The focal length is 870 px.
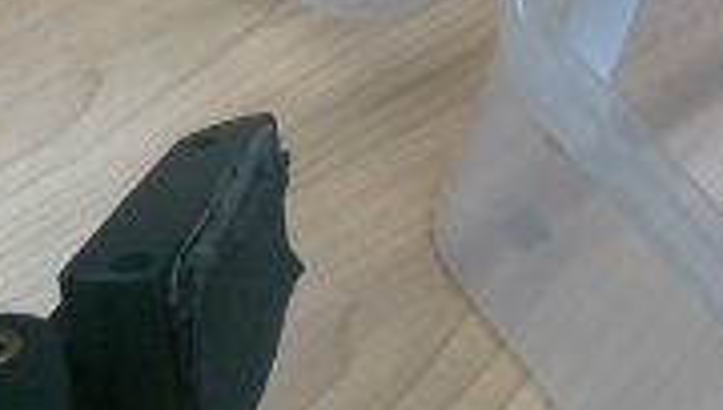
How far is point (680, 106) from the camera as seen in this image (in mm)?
274

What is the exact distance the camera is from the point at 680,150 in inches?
10.49

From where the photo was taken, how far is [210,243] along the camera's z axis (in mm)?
84

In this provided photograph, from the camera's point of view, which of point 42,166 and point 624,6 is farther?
point 42,166

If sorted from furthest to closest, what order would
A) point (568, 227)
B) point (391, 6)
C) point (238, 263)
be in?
point (391, 6) > point (568, 227) > point (238, 263)

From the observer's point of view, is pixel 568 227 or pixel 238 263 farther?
pixel 568 227

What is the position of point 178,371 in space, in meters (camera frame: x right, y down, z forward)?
(-0.015, 0.014, 0.078)

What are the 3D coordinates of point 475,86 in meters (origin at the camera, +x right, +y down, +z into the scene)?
(0.036, -0.037, 0.269)

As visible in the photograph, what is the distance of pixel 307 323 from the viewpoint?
0.754 ft

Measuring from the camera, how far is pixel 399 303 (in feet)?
0.771

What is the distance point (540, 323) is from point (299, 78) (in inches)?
3.95

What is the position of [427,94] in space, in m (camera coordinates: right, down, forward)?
(0.021, -0.034, 0.265)

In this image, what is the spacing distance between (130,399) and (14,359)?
1.0 cm

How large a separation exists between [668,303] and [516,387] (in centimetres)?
5.1

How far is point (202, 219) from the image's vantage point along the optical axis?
8.5 cm

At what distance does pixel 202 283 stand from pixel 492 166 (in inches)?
5.95

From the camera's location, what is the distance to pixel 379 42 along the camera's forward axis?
0.889ft

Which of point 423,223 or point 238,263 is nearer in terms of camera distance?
point 238,263

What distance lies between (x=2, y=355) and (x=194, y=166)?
0.029 meters

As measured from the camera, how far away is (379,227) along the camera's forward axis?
24.4 cm

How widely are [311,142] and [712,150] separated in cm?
12.7

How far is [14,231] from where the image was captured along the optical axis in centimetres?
23.3

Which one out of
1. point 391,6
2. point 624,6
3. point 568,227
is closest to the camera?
point 624,6
